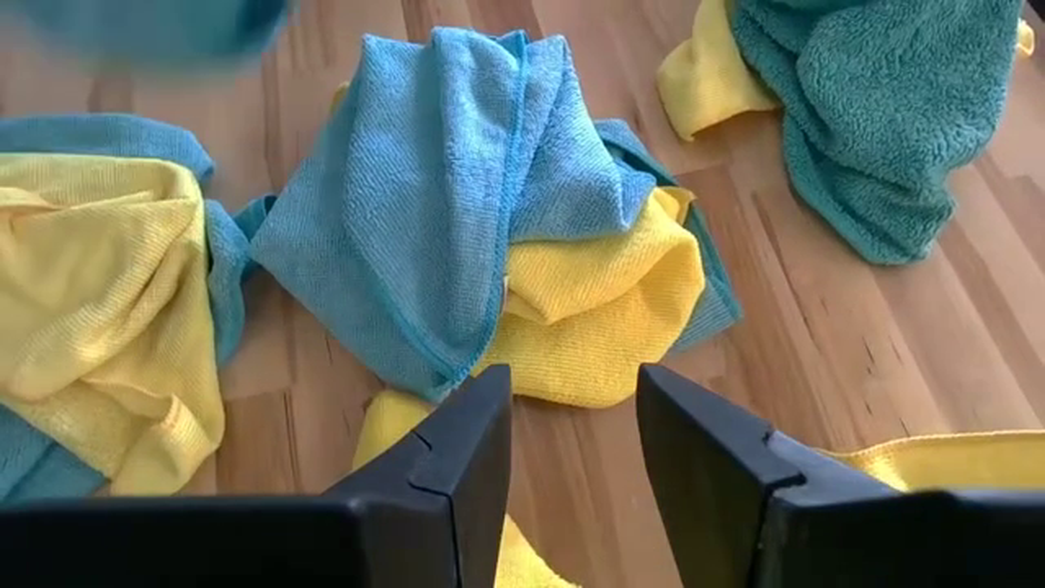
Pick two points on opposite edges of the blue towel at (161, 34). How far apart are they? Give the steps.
Real size: about 16.4 cm
Opposite edges: (40, 34), (275, 34)
Apparent size = 275 - 40 = 235 px
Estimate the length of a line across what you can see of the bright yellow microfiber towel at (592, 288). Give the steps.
Real size: about 8.9 cm
Opposite edges: (508, 264), (688, 317)
Apparent size = sqrt((688 - 508)^2 + (317 - 264)^2) = 188 px
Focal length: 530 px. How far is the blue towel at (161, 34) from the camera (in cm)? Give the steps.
Depth = focal length * real size / apparent size = 530 * 16.4 / 235 = 37.0 cm
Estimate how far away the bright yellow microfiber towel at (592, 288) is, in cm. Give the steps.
Depth = focal length * real size / apparent size = 530 * 8.9 / 188 = 25.1 cm
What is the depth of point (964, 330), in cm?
27.3
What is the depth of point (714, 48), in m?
0.31
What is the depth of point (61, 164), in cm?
28.7
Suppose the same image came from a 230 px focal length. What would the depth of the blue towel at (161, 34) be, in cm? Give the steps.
Depth = focal length * real size / apparent size = 230 * 16.4 / 235 = 16.1 cm
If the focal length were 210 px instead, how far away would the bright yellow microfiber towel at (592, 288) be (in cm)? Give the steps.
Depth = focal length * real size / apparent size = 210 * 8.9 / 188 = 9.9 cm
